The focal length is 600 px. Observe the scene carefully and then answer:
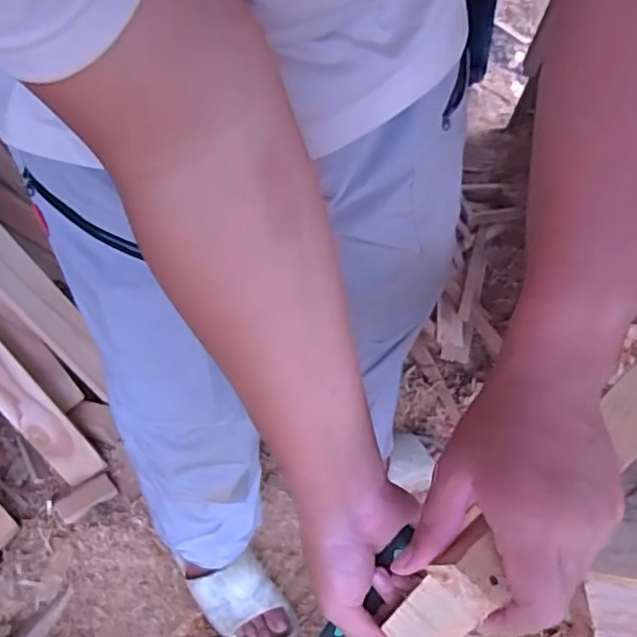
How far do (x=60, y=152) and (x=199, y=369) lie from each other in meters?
0.190

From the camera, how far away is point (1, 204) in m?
1.118

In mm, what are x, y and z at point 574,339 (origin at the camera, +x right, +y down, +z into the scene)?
(137, 15, 364)

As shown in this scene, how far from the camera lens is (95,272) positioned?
1.400ft

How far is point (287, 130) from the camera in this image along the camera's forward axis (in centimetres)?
32.9

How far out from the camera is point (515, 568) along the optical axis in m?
0.320

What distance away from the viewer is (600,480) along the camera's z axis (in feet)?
1.123

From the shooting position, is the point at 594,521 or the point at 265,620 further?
the point at 265,620

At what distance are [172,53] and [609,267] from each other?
0.813 feet

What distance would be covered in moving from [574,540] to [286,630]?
690mm

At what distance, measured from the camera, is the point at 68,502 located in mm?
985

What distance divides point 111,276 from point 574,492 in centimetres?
32.2

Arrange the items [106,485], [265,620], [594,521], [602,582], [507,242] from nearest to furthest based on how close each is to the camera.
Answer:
[594,521], [602,582], [265,620], [106,485], [507,242]

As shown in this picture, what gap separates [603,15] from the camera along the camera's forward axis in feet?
1.088

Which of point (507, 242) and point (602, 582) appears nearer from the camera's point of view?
point (602, 582)

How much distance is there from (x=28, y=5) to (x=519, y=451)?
315 millimetres

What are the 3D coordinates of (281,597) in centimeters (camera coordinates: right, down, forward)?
(-6.5, 45.0, 91.5)

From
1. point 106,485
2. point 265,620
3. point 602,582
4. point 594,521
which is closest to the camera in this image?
point 594,521

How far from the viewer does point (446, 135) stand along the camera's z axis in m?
0.589

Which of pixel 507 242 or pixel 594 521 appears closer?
pixel 594 521

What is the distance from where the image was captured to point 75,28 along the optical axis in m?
0.220

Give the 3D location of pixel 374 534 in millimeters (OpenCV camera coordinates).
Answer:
(34, 148, 401)

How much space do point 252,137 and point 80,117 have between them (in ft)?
0.277
